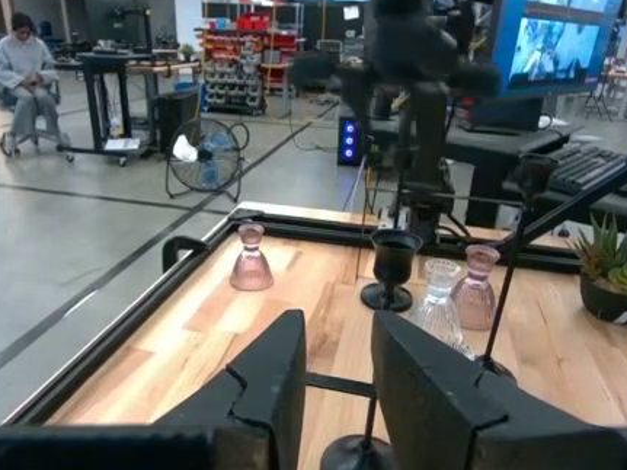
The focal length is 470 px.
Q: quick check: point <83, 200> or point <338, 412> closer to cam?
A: Point <338, 412>.
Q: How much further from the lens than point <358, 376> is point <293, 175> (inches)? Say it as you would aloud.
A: One hundred fifteen inches.
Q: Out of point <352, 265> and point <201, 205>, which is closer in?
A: Point <352, 265>.
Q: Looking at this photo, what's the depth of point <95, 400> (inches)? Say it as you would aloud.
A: Eighteen inches.
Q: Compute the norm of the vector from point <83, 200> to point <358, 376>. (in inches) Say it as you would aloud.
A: One hundred sixteen inches.
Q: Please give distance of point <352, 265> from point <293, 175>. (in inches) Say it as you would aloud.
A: One hundred ten inches.
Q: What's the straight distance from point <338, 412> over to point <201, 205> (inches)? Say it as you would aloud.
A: One hundred three inches.
